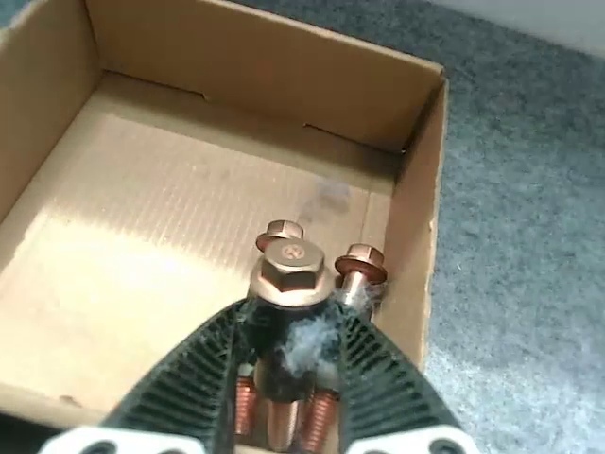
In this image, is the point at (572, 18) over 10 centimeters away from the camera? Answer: Yes.
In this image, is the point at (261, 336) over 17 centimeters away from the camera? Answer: No.
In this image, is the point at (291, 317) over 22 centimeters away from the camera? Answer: No.
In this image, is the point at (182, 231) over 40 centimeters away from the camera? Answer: No.
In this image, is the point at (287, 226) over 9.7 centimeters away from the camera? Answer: Yes.
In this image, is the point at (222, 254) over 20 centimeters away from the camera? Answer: No.
